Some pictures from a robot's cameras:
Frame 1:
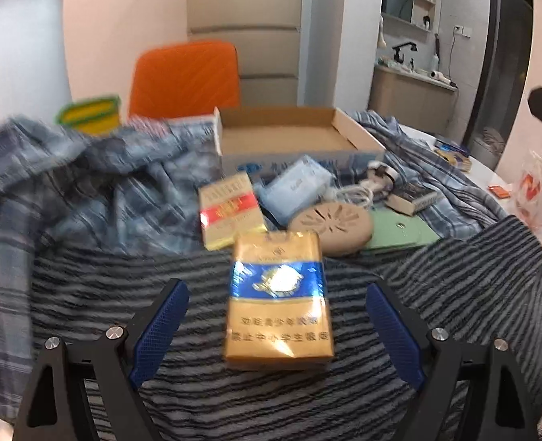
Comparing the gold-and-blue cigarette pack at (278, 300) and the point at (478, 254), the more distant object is the point at (478, 254).
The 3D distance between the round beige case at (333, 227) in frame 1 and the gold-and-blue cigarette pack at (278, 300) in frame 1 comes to 12.0 centimetres.
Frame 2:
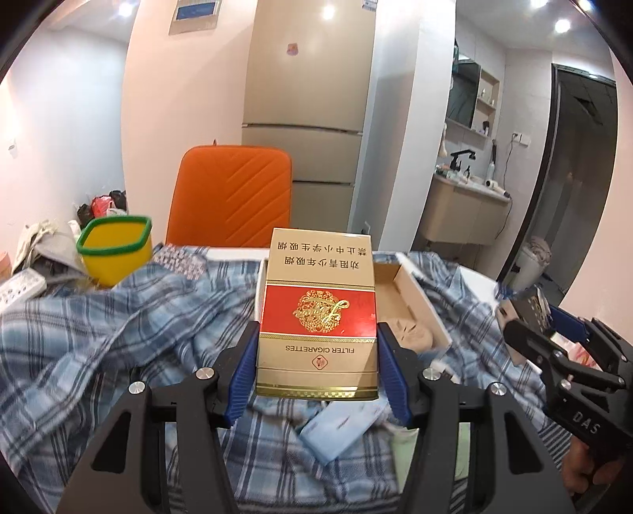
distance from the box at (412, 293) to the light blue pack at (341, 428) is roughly 24.8 centimetres
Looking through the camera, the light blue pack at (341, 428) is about 18.1 centimetres away.
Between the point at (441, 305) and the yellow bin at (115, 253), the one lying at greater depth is the point at (441, 305).
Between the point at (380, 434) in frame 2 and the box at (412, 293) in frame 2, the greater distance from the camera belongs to the box at (412, 293) in frame 2.
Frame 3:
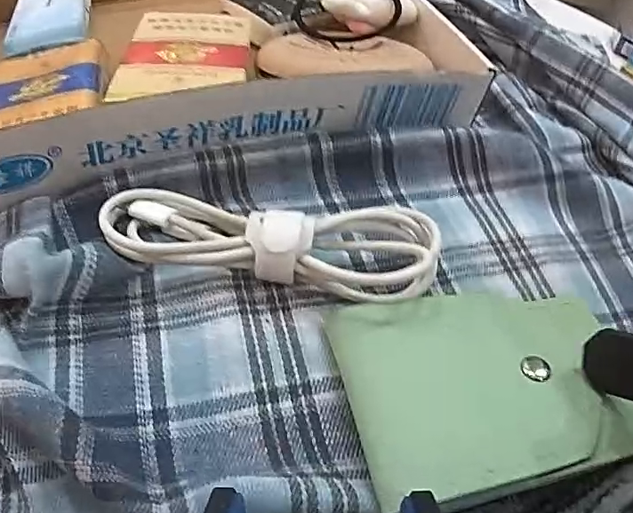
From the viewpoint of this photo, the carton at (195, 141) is 19.7 centimetres away.
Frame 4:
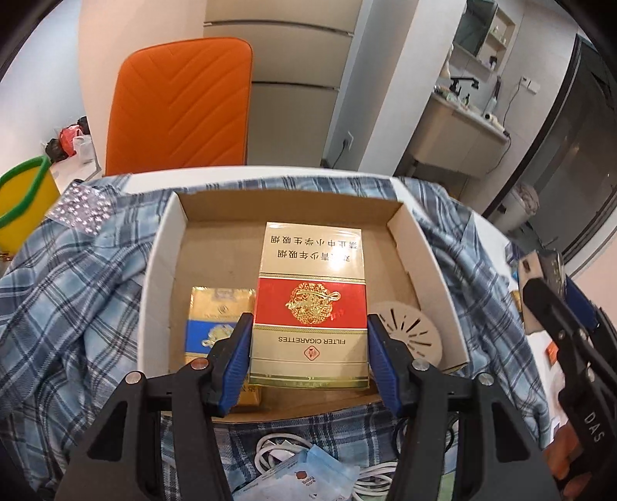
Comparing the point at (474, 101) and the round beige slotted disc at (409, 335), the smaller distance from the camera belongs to the round beige slotted disc at (409, 335).
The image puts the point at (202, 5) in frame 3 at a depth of 30.6 centimetres.
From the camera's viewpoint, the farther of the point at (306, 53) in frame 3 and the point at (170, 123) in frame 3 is the point at (306, 53) in frame 3.
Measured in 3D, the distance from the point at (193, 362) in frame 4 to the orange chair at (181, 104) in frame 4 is 49.0 centimetres.
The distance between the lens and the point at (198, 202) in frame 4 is 20.1 centimetres.
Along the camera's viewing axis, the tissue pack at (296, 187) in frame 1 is 25.4 centimetres out.
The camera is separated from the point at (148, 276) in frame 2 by 31.1 centimetres.
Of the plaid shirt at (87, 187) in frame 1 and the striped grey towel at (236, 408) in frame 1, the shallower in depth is the striped grey towel.
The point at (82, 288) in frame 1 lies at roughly 13.7 centimetres from the camera.
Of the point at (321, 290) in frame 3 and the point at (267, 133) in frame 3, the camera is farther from the point at (267, 133) in frame 3.
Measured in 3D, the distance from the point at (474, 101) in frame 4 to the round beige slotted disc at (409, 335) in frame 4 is 198.1 centimetres.
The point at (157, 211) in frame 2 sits 141.8 centimetres from the camera.
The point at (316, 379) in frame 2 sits 9.4 centimetres from the camera.
